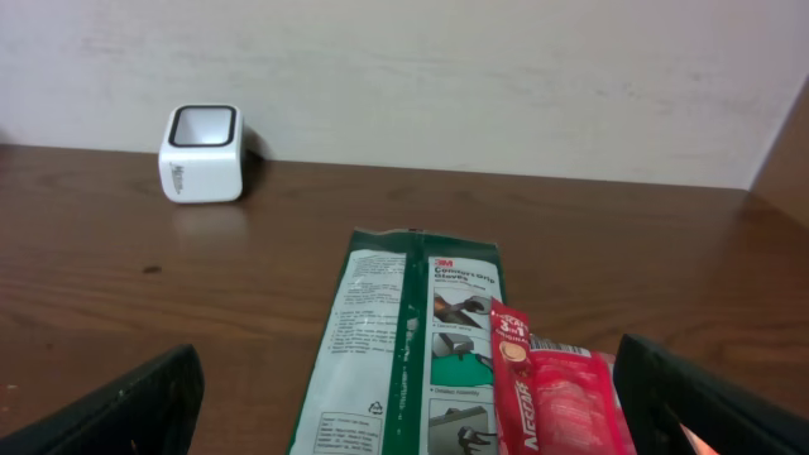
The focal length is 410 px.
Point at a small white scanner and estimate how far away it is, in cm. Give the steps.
Location: (200, 158)
Opposite edges: (159, 154), (243, 154)
Size in the image = 243 - 159 = 84 px
Physical size ≈ 9.0 cm
Depth = focal length × physical size / size in the image = 410 × 9.0 / 84 = 43.9 cm
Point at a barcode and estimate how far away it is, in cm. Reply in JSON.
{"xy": [540, 345], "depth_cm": 28.3}
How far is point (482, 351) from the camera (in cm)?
26.6
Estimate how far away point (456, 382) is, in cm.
24.9
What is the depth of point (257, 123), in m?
0.580
